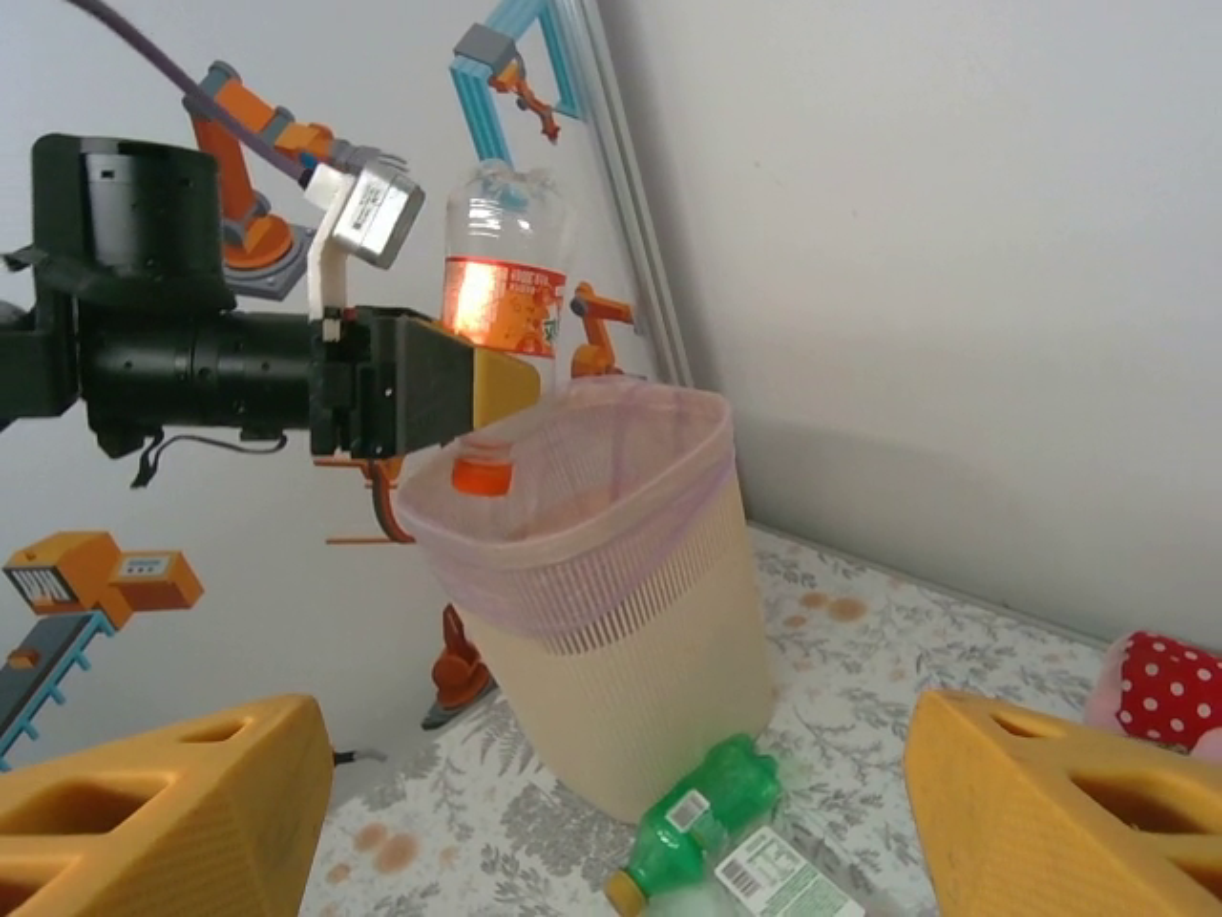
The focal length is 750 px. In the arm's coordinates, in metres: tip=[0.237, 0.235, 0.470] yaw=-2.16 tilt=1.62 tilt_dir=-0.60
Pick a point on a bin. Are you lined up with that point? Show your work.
Bin: pixel (631, 574)
Going straight down, the gripper lands: below the picture
Gap right in the picture ≈ -0.043 m
Gap up in the picture ≈ 0.373 m
Picture right, in the arm's axes = (cos(yaw), sin(yaw)) = (cos(-2.16), sin(-2.16)) = (-0.556, -0.831)
Picture up, in the arm's axes = (-sin(yaw), cos(yaw)) = (0.831, -0.556)
Move = gap right · picture right + gap up · picture up = -0.043 · (-0.556, -0.831) + 0.373 · (0.831, -0.556) = (0.334, -0.172) m
Goal = tip + move = (0.237, 0.235) + (0.334, -0.172) = (0.571, 0.063) m
Distance to move = √(0.334² + (-0.172)²) = 0.376 m
Lined up (within 0.02 m)? 0.376 ≥ 0.02, so no
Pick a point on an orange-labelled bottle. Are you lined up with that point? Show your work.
Orange-labelled bottle: pixel (506, 268)
Going straight down, the gripper lands: below the picture
Gap right in the picture ≈ -0.047 m
Gap up in the picture ≈ 0.293 m
Picture right, in the arm's axes = (cos(yaw), sin(yaw)) = (cos(-2.16), sin(-2.16)) = (-0.556, -0.831)
Picture up, in the arm's axes = (-sin(yaw), cos(yaw)) = (0.831, -0.556)
Move = gap right · picture right + gap up · picture up = -0.047 · (-0.556, -0.831) + 0.293 · (0.831, -0.556) = (0.270, -0.124) m
Goal = tip + move = (0.237, 0.235) + (0.270, -0.124) = (0.507, 0.111) m
Distance to move = √(0.270² + (-0.124)²) = 0.297 m
Lined up (within 0.02 m)? 0.297 ≥ 0.02, so no
